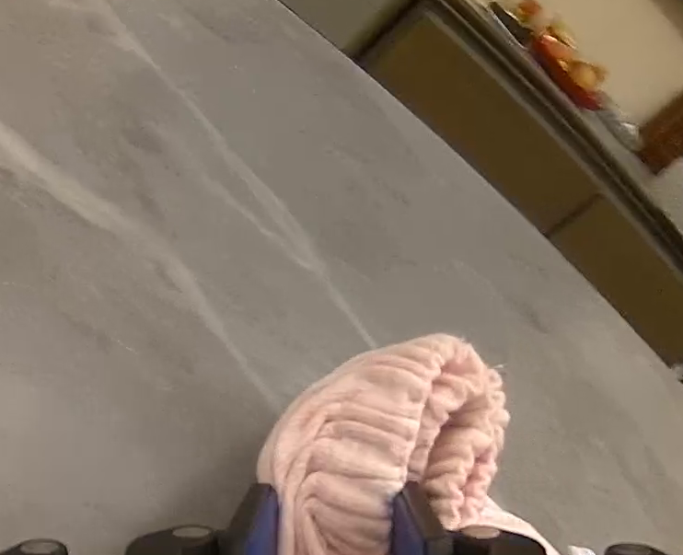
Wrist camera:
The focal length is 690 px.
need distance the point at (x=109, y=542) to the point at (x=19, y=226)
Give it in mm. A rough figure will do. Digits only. 109
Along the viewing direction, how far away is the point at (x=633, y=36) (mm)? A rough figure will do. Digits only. 1552
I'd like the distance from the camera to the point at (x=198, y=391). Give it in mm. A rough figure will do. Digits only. 224
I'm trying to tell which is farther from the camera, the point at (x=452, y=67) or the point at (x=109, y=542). point at (x=452, y=67)
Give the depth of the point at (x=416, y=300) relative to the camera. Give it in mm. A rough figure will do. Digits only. 366
